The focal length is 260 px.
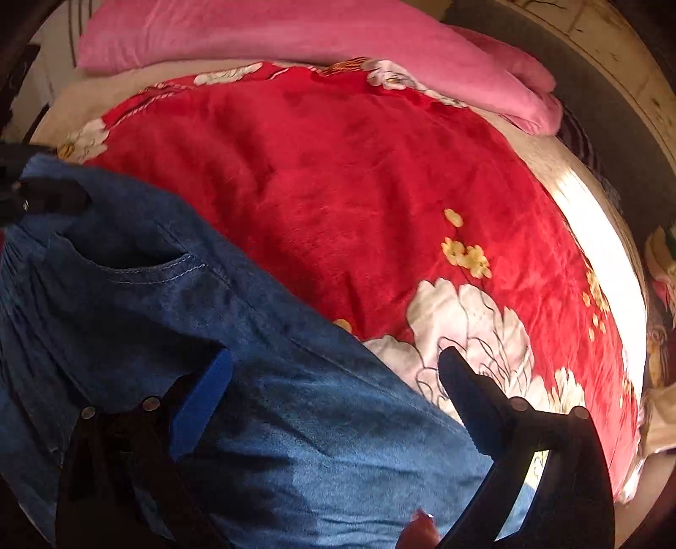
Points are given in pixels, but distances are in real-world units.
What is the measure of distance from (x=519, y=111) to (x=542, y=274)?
561mm

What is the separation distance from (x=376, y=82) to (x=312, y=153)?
20.4 centimetres

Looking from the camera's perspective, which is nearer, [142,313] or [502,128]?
[142,313]

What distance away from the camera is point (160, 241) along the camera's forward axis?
11.6 centimetres

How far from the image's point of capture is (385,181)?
18.0 cm

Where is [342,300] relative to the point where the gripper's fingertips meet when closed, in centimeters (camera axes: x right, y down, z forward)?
(0.2, -2.5, 0.3)

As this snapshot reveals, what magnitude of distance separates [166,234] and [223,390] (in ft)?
0.283

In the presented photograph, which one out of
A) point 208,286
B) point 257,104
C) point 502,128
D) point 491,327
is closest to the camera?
point 208,286

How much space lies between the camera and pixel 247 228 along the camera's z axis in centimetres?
13.8

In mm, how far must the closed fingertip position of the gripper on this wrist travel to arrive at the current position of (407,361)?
37

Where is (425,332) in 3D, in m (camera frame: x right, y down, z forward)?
(0.049, 0.030, 0.134)

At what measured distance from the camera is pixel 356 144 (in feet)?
0.635

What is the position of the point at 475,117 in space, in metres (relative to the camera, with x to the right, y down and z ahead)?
(0.194, -0.223, 0.271)

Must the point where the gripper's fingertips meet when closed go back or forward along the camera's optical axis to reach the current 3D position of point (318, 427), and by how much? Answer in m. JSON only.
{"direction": "back", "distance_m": 0.027}

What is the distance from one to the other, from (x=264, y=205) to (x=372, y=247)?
2.67 inches

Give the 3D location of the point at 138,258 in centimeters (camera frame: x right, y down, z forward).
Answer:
(-11.2, -1.1, 11.6)

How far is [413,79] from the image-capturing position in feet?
0.934

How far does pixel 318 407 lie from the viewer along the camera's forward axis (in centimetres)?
10.7

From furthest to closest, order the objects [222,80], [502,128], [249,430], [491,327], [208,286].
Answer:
1. [502,128]
2. [222,80]
3. [491,327]
4. [208,286]
5. [249,430]

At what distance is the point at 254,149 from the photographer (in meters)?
0.155

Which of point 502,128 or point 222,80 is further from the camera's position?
point 502,128

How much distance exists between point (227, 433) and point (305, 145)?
0.188 metres

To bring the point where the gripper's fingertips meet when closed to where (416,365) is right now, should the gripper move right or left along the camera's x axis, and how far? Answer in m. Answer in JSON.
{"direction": "right", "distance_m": 0.041}

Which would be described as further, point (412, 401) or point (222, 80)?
point (222, 80)

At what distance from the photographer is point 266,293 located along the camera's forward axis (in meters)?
0.122

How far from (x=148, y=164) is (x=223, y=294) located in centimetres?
13.6

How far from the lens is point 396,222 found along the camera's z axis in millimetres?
163
